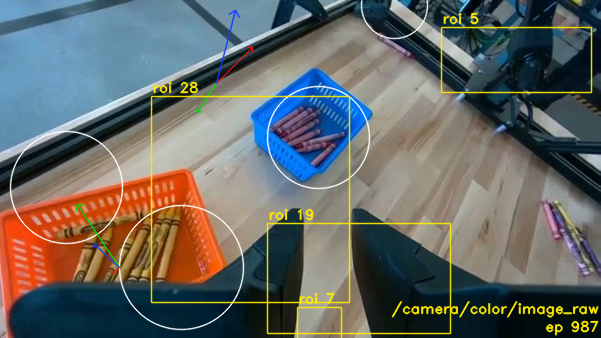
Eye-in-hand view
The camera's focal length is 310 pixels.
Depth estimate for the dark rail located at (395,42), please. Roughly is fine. 682mm
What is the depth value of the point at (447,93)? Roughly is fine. 648mm
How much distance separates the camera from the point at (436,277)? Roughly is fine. 60mm
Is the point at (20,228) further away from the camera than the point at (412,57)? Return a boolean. False
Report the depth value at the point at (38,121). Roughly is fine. 1199mm
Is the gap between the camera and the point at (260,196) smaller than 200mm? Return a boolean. False
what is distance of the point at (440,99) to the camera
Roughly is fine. 628mm
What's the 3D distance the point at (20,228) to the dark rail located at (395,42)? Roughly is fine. 706mm
